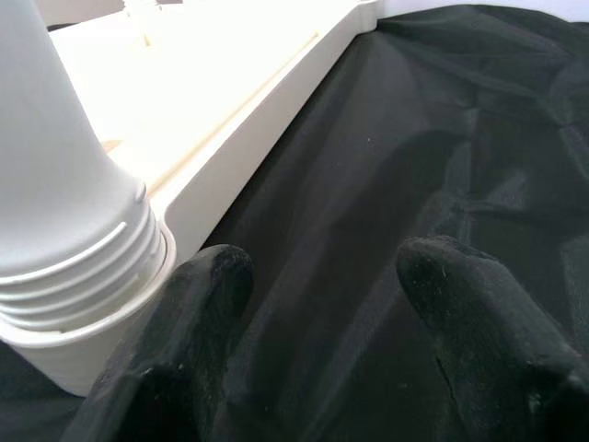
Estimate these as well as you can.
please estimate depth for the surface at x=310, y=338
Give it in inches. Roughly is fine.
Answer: Its depth is about 5 inches.
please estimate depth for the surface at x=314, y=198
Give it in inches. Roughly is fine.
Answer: Its depth is about 7 inches.
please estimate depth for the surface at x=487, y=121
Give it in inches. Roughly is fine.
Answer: Its depth is about 10 inches.
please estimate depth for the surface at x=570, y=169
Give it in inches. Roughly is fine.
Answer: Its depth is about 8 inches.
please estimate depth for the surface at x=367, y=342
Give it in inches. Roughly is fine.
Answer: Its depth is about 5 inches.
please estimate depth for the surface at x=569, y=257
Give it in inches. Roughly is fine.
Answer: Its depth is about 6 inches.
